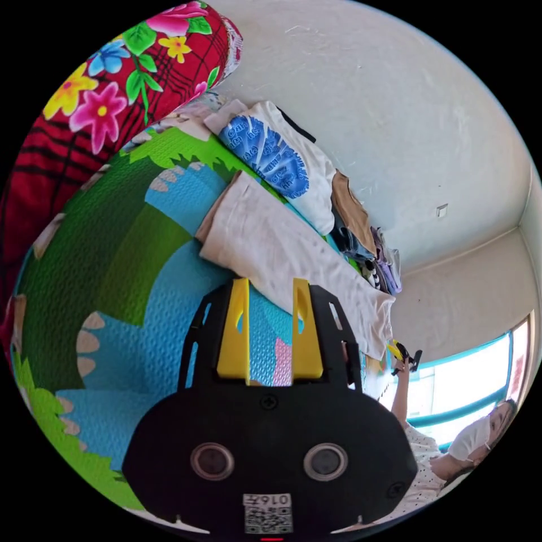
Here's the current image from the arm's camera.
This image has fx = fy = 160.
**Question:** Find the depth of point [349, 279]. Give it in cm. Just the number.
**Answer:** 54.2

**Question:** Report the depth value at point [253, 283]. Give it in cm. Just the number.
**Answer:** 21.0

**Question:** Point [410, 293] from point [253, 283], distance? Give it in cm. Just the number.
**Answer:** 220.8

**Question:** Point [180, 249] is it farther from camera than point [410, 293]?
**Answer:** no

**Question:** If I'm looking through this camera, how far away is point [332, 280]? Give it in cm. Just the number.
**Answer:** 42.6

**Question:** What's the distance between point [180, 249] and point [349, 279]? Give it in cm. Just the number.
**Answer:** 54.6

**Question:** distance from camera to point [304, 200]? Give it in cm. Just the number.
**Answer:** 36.0

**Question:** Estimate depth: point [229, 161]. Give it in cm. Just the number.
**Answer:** 25.9

